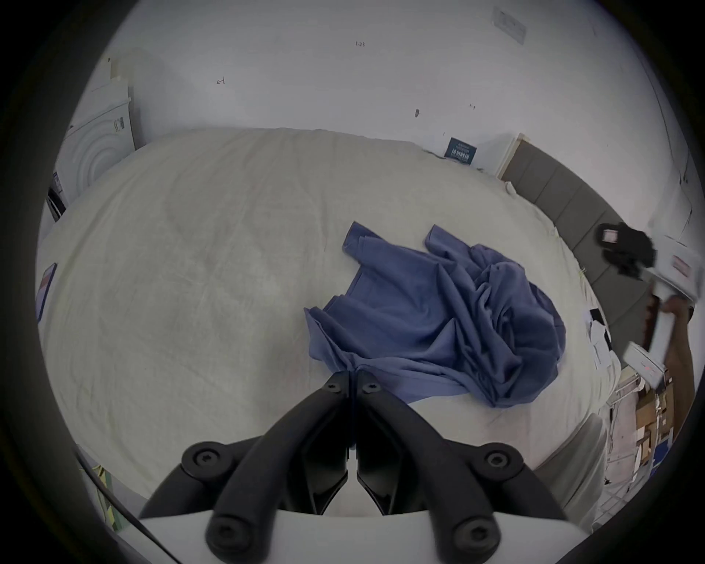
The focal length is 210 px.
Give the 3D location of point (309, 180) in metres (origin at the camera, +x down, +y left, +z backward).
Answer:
(-0.219, 0.093, -0.404)

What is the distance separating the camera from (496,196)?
62.1 cm

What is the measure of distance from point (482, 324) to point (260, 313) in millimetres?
260

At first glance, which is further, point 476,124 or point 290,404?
point 476,124

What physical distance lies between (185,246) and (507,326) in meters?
0.470

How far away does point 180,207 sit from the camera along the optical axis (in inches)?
11.27

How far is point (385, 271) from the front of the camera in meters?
0.267

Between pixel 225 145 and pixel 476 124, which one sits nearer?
pixel 225 145

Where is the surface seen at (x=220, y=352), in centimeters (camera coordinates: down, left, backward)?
(7.1, 13.5, -17.6)

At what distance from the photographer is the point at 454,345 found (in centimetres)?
22.0

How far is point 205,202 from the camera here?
0.997 ft

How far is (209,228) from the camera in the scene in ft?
0.881

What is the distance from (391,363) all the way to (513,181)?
1.186 meters

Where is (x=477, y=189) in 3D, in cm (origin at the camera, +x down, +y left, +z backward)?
(-32.9, -43.7, -60.5)

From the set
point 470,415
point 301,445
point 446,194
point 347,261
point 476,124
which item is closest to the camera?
point 301,445

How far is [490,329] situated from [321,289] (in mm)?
211

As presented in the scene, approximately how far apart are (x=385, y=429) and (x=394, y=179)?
54.6 centimetres

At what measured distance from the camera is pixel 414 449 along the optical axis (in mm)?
50

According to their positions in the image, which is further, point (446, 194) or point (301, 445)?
point (446, 194)

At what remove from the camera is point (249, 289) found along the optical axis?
0.745ft

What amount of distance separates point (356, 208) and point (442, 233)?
0.169 meters

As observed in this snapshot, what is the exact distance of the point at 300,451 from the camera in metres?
0.051

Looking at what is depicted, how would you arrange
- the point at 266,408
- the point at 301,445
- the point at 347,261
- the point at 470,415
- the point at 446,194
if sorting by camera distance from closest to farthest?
1. the point at 301,445
2. the point at 266,408
3. the point at 470,415
4. the point at 347,261
5. the point at 446,194
